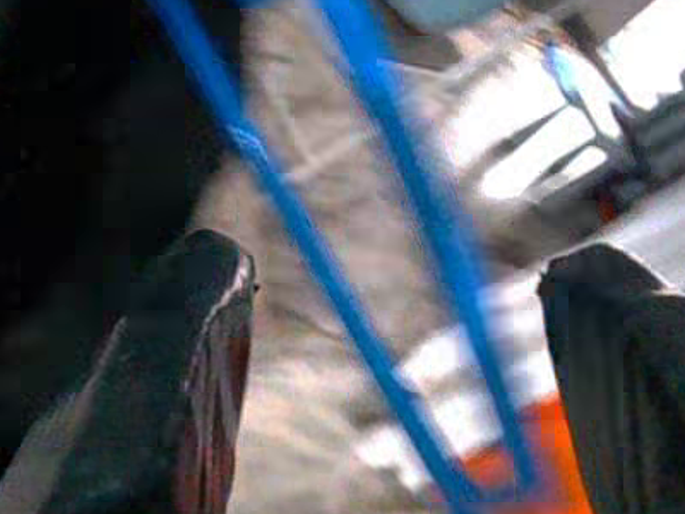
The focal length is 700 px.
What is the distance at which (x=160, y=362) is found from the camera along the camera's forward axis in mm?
66

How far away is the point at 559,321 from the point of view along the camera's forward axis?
9.4cm

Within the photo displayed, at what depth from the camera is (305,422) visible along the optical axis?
1.085 m

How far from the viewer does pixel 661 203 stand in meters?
0.798

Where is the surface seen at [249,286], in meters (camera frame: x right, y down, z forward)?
(-0.012, 0.004, 0.093)

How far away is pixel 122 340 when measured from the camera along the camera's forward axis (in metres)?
0.069

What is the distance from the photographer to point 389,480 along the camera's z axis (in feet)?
3.704

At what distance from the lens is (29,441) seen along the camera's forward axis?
0.062 meters

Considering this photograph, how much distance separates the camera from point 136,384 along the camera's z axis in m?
0.064

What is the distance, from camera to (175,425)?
0.060m
